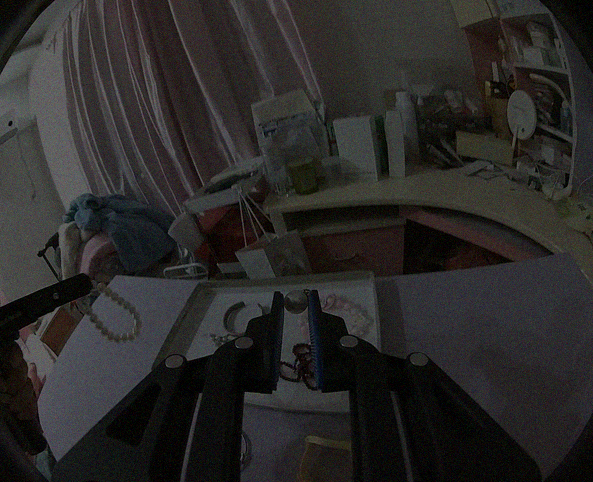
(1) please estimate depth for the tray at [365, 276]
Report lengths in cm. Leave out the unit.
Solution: 30.4
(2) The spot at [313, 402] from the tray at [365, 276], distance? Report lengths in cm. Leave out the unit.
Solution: 17.9
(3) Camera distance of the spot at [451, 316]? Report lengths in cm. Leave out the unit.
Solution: 22.7
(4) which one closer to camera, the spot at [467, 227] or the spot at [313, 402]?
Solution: spot at [313, 402]
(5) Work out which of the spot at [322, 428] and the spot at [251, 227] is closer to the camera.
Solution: spot at [322, 428]
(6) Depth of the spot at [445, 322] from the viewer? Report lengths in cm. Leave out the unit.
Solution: 22.5
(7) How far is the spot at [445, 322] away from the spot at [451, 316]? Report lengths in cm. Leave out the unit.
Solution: 1.4
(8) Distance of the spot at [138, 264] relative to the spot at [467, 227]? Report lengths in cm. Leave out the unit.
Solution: 125.1
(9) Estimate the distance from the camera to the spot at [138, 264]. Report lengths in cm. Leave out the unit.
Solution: 89.2
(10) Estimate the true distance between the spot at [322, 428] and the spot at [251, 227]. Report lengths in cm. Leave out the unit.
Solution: 56.9
